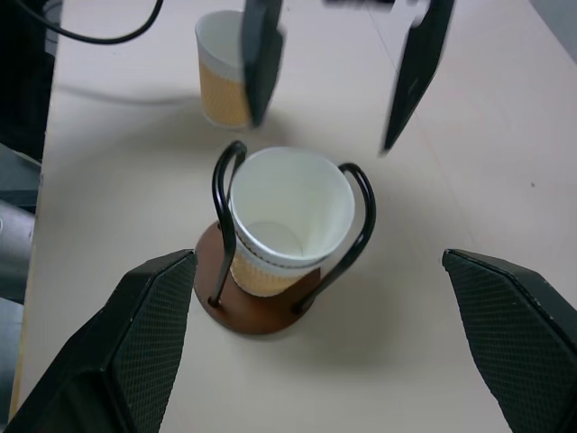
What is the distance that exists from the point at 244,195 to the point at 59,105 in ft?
0.768

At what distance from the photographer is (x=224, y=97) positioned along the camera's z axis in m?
0.325

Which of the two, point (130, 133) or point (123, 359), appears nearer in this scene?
point (123, 359)

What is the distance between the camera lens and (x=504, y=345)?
76 mm

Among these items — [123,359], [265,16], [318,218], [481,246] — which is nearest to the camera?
[123,359]

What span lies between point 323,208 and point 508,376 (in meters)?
0.153

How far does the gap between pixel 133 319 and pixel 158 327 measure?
0.035 feet

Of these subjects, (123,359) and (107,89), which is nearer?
(123,359)

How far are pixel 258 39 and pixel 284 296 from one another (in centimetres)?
19.3

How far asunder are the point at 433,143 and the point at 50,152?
39.9 centimetres

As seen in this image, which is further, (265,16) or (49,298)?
(49,298)

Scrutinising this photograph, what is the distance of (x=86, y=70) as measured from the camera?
0.349m

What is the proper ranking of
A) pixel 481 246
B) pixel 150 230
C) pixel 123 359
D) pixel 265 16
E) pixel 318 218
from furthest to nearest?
1. pixel 481 246
2. pixel 150 230
3. pixel 318 218
4. pixel 265 16
5. pixel 123 359

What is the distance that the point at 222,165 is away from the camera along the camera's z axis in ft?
0.626

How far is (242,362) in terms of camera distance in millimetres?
262

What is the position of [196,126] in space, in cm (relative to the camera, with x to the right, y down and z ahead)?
(-8.4, -8.7, 34.8)

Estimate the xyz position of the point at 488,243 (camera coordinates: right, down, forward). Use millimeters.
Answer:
(218, 29, 376)

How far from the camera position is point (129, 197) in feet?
0.985

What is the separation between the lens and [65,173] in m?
0.298

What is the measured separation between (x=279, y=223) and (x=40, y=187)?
0.204 m

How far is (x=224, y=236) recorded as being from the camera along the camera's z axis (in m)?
0.187

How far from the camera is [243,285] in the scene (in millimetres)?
260

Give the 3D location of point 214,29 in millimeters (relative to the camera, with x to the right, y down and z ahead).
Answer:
(-61, -164, 311)
